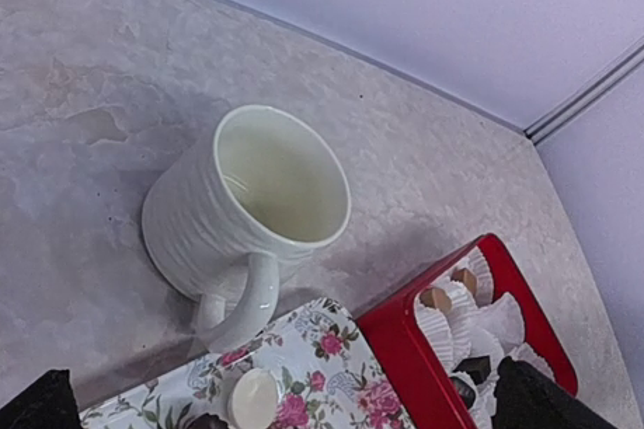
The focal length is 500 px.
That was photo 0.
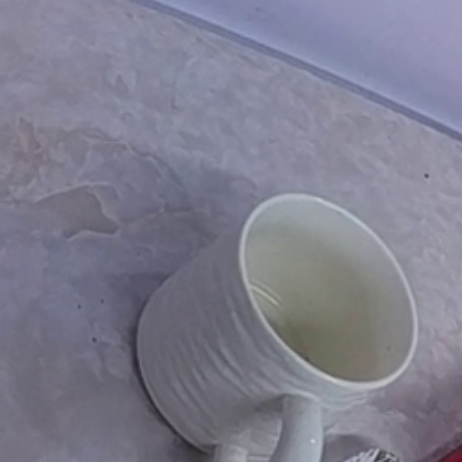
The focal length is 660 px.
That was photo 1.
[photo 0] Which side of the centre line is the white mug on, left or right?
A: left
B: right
A
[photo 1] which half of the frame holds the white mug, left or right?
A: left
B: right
B
